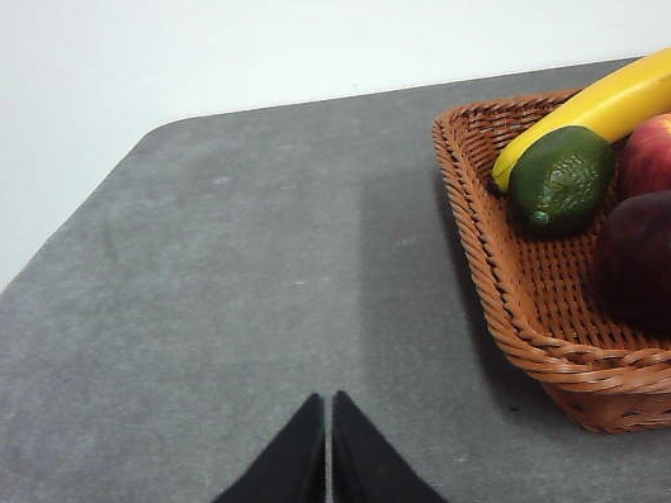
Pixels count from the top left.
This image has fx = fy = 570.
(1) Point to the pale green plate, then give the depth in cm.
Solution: I don't see any pale green plate in this image.
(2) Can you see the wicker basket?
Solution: Yes.
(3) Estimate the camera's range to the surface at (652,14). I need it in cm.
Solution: I'd estimate 66.2 cm.
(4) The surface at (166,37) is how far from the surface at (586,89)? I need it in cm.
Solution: Around 48.6 cm.
